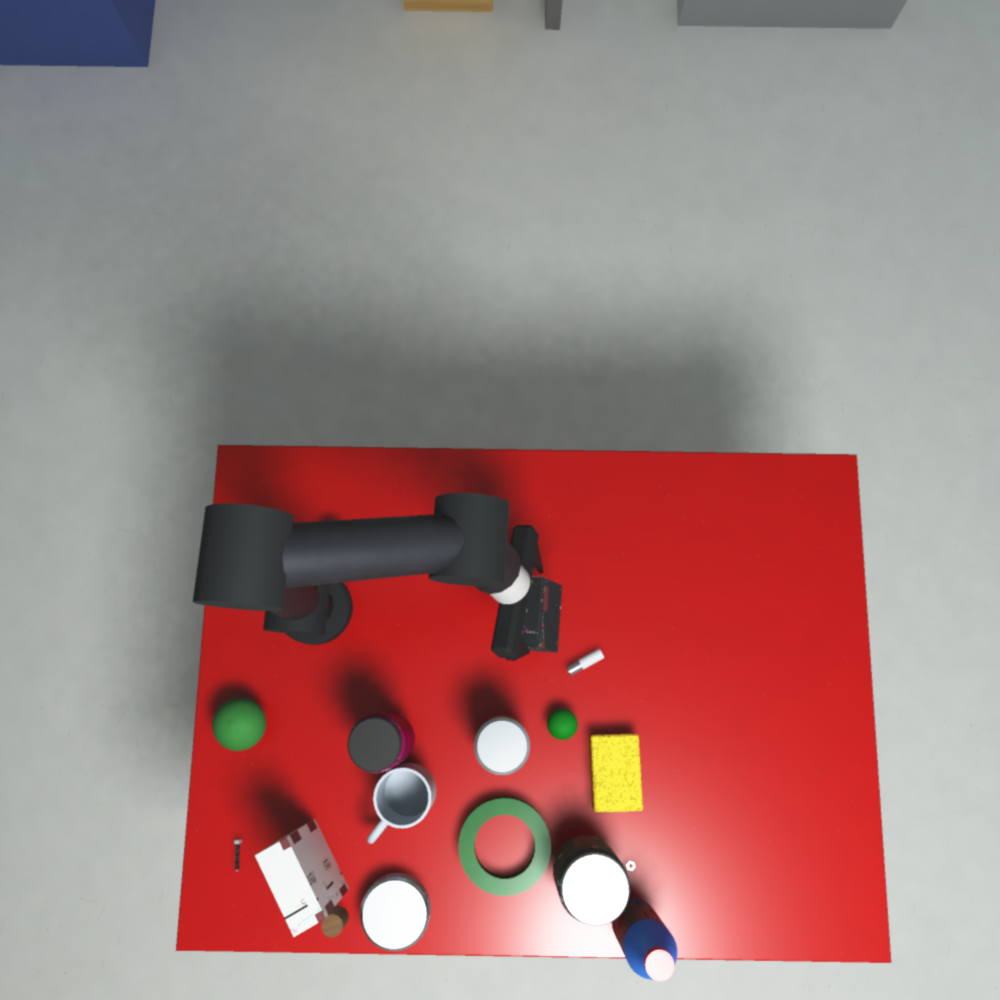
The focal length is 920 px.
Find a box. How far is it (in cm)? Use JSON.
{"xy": [542, 615], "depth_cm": 105.2}
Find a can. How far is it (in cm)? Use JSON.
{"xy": [395, 912], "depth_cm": 112.5}
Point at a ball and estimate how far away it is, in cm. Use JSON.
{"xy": [562, 724], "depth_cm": 116.7}
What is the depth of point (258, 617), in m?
1.235
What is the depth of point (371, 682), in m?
1.217
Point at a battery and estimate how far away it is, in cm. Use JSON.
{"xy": [584, 662], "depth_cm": 120.8}
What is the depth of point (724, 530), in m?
1.260
